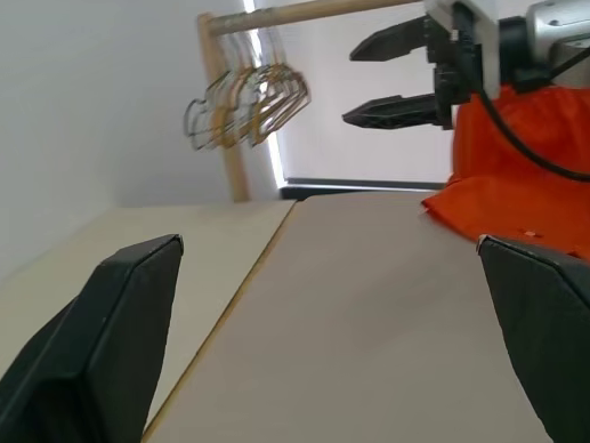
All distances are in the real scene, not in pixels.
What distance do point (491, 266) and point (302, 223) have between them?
0.613 m

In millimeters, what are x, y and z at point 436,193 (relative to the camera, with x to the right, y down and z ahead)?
(208, -41, 667)

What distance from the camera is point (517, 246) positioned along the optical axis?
0.299 ft

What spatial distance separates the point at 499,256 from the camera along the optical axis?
97 mm

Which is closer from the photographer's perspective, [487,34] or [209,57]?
[487,34]

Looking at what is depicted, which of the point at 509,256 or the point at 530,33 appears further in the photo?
the point at 530,33

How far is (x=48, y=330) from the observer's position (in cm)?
6.4

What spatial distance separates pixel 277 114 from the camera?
777 millimetres

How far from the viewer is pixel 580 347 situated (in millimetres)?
69

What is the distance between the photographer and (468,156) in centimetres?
71.0

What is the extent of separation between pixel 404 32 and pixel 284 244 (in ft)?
1.197

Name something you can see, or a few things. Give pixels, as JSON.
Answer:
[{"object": "orange shorts", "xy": [567, 206]}]

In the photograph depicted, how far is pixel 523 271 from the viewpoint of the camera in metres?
0.087

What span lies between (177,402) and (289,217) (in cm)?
40.4

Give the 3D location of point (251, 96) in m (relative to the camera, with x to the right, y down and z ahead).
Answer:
(-0.073, -0.209, 0.757)

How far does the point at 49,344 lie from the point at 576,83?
1.245 ft

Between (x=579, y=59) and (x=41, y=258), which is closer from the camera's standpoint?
(x=579, y=59)

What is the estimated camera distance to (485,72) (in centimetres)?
31.0
